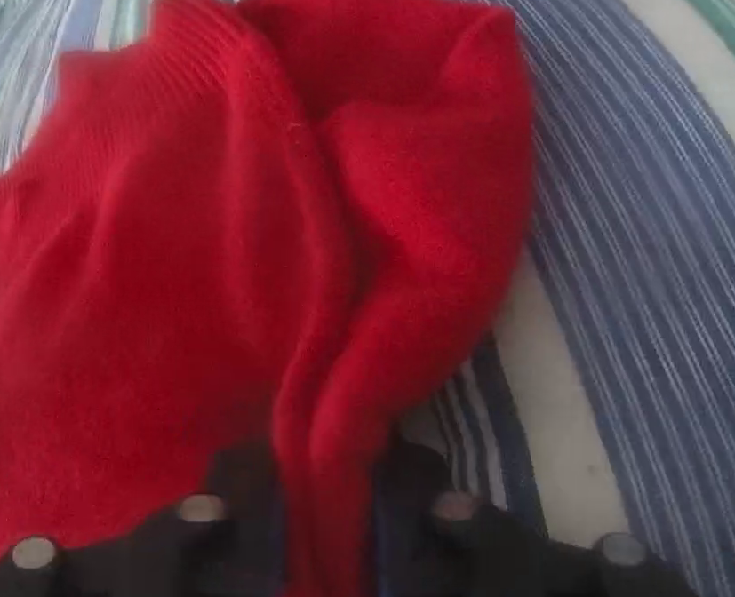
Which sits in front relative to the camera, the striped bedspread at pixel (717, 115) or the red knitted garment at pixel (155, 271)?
The striped bedspread
